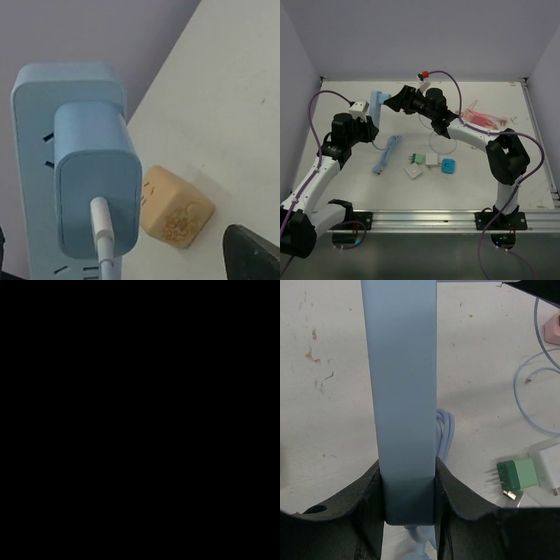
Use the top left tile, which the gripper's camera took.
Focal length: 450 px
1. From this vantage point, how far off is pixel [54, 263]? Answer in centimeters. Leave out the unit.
20.0
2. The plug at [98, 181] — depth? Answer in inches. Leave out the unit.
5.4
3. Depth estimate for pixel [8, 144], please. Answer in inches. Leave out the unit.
23.4
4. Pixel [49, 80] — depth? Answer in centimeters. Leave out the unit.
16.3
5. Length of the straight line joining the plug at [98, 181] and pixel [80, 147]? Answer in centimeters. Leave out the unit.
1.2
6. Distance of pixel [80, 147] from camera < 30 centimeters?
yes
